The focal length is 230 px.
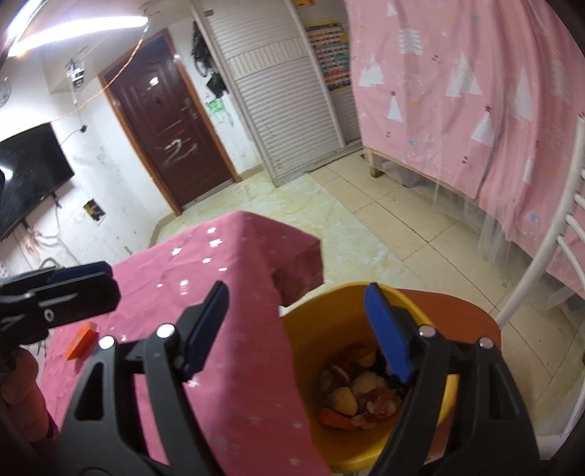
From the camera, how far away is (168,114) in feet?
6.153

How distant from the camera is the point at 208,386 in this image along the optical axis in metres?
0.131

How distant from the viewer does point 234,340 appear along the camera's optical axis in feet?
0.538

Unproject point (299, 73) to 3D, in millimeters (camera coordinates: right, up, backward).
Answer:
(27, 1310, -1540)

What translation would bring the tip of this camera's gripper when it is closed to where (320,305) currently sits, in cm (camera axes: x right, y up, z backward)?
(3.2, -6.6, -16.7)

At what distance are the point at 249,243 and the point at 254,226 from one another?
1.76 inches

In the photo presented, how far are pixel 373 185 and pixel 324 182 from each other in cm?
42.5

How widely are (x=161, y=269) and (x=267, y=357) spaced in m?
0.192

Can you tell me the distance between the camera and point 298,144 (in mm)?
1880

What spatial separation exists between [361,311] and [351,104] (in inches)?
81.08

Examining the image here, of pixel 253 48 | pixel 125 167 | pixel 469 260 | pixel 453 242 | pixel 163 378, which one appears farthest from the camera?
pixel 125 167

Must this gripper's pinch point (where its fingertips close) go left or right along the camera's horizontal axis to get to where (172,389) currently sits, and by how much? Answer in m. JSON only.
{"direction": "left", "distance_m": 0.037}

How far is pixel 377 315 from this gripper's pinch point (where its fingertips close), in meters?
0.050

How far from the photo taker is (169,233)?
2.197 metres

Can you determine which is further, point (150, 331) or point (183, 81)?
point (183, 81)

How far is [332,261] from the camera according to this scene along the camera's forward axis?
46.54 inches

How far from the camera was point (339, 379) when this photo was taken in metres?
0.346

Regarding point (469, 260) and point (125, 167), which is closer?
point (469, 260)

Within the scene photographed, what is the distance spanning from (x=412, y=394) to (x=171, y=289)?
26.1 cm

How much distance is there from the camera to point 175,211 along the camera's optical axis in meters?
2.389

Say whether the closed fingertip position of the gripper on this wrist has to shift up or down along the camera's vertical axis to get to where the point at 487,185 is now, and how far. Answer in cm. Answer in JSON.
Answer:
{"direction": "up", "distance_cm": 22.4}

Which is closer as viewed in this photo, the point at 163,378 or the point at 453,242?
the point at 163,378

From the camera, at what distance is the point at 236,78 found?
4.673 ft

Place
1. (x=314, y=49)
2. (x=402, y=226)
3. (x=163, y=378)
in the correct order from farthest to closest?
(x=314, y=49) > (x=402, y=226) > (x=163, y=378)

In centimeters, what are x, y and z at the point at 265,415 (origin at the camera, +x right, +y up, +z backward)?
(-2.4, -14.5, -13.3)

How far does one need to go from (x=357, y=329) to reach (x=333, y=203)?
128.3 centimetres

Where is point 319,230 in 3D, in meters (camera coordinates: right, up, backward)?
(0.141, 0.006, -1.402)
